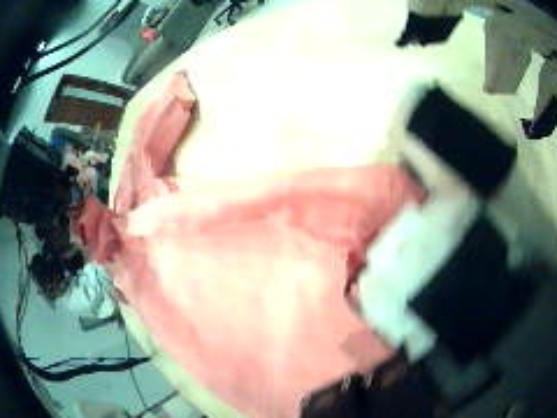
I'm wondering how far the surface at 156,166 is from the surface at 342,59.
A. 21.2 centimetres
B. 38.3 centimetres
A

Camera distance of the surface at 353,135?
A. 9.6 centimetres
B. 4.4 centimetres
A

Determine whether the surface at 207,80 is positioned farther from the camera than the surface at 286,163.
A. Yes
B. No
A

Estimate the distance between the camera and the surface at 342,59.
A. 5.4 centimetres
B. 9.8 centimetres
B

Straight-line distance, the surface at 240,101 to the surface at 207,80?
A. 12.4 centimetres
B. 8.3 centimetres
B

